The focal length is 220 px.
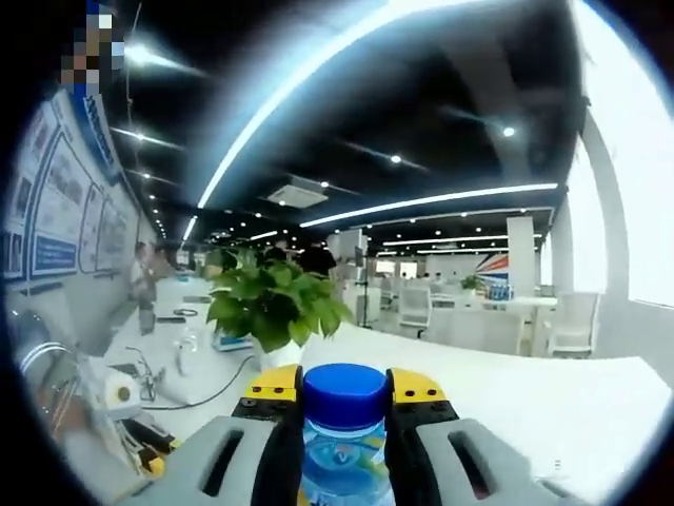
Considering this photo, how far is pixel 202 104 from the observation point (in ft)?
5.741

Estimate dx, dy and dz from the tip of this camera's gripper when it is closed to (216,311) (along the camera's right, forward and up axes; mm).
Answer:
(-282, 274, -54)

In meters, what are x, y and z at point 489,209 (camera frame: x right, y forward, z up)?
(2.986, 3.883, 1.045)

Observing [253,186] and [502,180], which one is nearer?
[502,180]

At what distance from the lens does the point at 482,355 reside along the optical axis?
687mm

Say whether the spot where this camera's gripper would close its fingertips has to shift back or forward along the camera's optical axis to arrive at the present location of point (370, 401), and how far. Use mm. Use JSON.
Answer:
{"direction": "back", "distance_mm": 52}

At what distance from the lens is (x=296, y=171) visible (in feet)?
11.095

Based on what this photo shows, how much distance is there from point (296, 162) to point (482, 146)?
9.034 feet

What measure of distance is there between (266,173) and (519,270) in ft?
17.801

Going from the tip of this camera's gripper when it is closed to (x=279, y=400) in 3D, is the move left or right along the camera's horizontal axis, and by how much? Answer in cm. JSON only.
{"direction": "left", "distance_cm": 3.5}

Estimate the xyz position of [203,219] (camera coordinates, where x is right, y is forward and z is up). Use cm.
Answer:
(-337.2, 446.0, 93.8)

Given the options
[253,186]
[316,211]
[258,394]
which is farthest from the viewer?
[316,211]

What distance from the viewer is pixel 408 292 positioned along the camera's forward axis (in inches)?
115.22

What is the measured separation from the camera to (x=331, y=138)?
2.651 metres

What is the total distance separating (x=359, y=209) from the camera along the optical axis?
4.432m

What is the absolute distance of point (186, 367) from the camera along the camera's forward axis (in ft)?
1.451

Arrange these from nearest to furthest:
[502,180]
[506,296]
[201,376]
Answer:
[201,376], [506,296], [502,180]

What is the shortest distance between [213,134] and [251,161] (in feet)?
2.827

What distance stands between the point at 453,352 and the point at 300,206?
4.125 metres

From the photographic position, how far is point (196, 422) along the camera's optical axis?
0.252 metres

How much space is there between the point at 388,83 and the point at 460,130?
3.637 feet

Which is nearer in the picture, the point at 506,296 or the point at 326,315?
the point at 326,315

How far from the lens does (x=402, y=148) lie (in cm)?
271.4

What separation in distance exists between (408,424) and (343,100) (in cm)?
265.5

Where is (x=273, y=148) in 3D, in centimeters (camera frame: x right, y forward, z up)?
(-104.5, 280.4, 159.9)

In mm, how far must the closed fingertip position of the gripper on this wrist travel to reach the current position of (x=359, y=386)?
48

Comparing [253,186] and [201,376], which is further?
[253,186]
